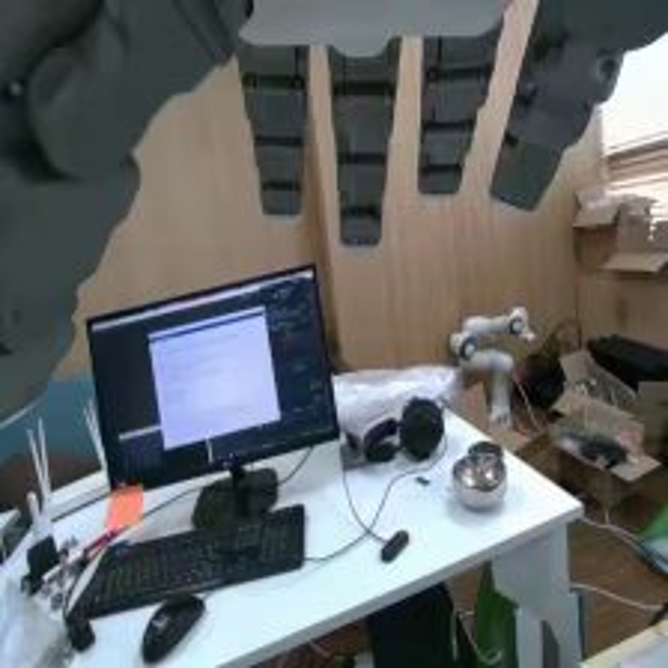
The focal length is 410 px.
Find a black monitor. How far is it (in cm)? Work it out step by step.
Location: (231, 377)
Endpoints: (100, 404), (330, 371)
Size in the image = √((330 - 100)² + (404 - 371)²) = 232 px
Real size ≈ 54.0 cm
Depth = focal length · real size / size in the image = 410 · 54.0 / 232 = 95.4 cm
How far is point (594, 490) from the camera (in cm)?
197.5
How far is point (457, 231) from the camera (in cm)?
281.9
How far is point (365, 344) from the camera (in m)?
2.648
